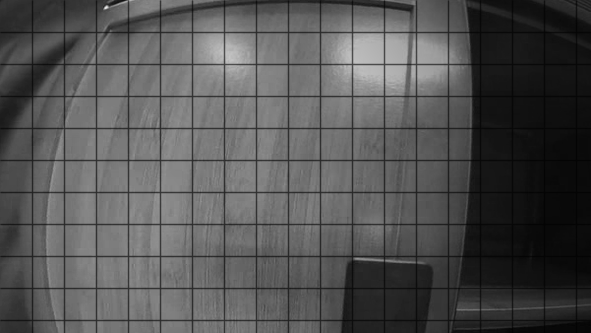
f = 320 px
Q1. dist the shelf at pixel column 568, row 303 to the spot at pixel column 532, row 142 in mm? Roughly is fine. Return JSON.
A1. {"answer_mm": 413}

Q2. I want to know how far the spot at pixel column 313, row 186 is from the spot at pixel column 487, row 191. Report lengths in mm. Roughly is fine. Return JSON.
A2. {"answer_mm": 422}

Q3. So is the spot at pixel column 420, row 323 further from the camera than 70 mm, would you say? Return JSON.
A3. {"answer": true}

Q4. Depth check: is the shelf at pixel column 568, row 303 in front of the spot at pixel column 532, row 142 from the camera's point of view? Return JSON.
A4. {"answer": true}

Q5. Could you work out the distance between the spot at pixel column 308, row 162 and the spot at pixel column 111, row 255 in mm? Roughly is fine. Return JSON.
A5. {"answer_mm": 118}

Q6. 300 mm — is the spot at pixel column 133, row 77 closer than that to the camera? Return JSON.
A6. {"answer": true}

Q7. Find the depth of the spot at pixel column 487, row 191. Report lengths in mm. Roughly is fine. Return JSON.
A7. {"answer_mm": 436}

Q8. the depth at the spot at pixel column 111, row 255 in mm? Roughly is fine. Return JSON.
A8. {"answer_mm": 143}

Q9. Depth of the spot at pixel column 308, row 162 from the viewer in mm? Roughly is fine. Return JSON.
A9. {"answer_mm": 140}

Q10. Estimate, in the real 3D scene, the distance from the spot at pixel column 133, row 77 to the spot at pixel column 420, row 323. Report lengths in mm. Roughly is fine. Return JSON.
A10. {"answer_mm": 202}

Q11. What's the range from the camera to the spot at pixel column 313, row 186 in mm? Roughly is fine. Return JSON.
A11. {"answer_mm": 138}

